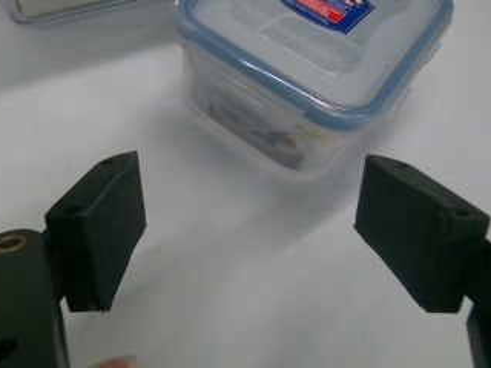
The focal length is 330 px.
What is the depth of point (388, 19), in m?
0.145
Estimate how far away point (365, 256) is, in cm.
14.1
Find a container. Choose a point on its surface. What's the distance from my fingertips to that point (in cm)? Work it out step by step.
Where the fingertips would meet: at (243, 169), depth ~ 10.8 cm
Container: at (301, 66), depth ~ 12.2 cm
Forward = object depth - fingertip depth = 12.2 - 10.8 = 1.4 cm
Right of the fingertips ~ 2.2 cm
Down from the fingertips ~ -3.9 cm
Distance = sqrt(forward**2 + right**2 + down**2) = sqrt(1.4**2 + 2.2**2 + (-3.9)**2) = 4.7 cm
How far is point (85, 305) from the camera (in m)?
0.077
